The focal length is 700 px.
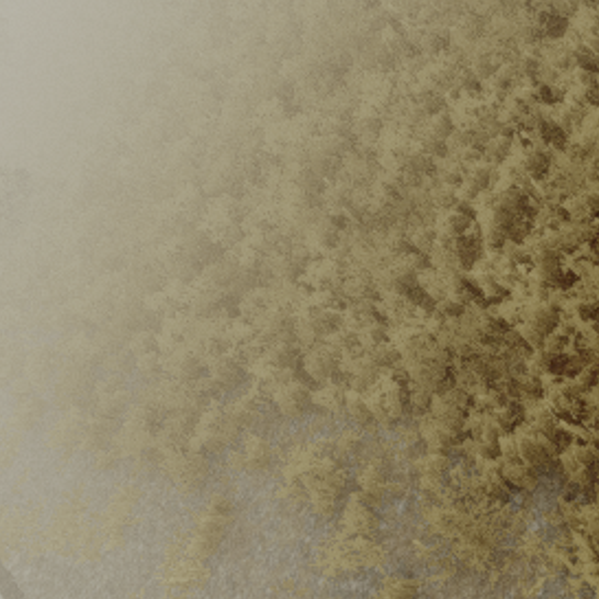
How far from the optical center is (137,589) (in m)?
8.61

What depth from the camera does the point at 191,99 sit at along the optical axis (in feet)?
44.6

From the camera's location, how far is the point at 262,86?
12018mm

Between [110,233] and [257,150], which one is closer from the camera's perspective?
[257,150]

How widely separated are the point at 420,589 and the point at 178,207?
7.98 meters

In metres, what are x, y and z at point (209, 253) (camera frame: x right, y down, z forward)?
(-1.26, -0.75, 11.00)

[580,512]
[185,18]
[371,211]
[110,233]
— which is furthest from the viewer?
[185,18]

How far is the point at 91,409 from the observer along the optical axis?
37.6 feet

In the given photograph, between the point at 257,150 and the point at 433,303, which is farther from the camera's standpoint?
the point at 257,150

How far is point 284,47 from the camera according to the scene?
12.0 m

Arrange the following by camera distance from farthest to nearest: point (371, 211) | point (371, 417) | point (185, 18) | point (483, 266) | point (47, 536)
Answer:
1. point (185, 18)
2. point (47, 536)
3. point (371, 211)
4. point (371, 417)
5. point (483, 266)

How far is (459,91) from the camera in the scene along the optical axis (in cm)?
791

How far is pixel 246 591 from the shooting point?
7.17 m

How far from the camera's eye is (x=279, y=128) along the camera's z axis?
10.5 m

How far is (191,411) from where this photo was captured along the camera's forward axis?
353 inches

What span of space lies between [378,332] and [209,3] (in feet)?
38.7

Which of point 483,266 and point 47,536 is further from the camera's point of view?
point 47,536

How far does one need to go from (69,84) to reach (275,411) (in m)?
18.7

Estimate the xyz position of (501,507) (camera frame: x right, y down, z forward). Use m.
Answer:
(1.55, 1.56, 5.33)

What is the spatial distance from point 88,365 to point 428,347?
762 cm

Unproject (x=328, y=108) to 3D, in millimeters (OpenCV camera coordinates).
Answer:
(432, -2717, 9787)

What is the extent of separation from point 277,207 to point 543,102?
416 cm

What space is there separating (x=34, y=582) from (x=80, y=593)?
50.0 inches
